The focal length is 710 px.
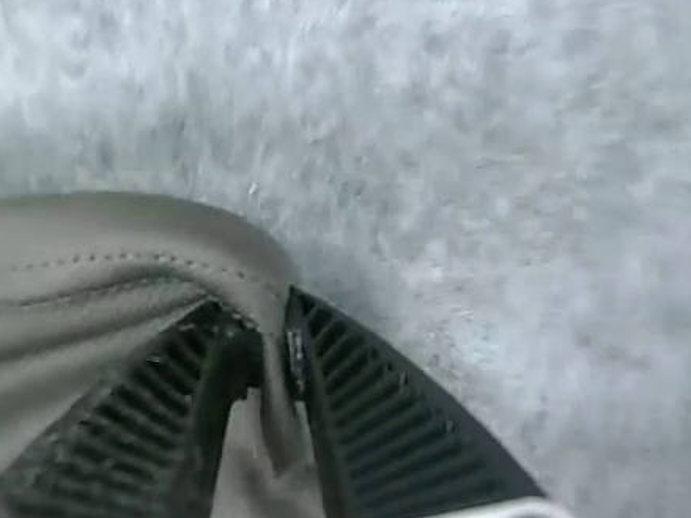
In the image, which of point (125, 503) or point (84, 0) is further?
point (84, 0)

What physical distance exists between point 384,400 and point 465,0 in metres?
0.084

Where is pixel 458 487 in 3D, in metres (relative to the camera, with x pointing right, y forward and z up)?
(0.013, 0.088, -0.027)

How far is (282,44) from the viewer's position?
14.5cm

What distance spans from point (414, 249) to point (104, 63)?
0.253 feet

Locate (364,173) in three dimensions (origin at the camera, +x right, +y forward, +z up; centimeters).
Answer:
(0.4, 15.3, 1.8)

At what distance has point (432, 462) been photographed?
3.69 inches

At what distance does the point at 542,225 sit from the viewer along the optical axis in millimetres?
156

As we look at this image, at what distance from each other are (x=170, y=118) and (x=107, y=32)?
2.2 centimetres

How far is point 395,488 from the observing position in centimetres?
9.0

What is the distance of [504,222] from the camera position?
15.6cm

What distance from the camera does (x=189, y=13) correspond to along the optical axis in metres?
0.143

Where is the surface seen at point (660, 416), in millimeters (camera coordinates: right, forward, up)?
(71, 170, -36)

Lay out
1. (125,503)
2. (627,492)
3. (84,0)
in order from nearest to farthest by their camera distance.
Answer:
(125,503) → (84,0) → (627,492)

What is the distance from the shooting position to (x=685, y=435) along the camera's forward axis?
171 millimetres

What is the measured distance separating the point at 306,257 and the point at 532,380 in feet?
0.192

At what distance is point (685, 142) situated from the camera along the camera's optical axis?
15.2 cm

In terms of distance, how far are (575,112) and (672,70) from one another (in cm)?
2.1

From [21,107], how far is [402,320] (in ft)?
0.310

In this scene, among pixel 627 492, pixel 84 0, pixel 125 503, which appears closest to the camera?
pixel 125 503

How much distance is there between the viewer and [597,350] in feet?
0.541

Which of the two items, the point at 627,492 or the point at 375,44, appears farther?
the point at 627,492

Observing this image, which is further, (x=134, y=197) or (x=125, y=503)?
(x=134, y=197)
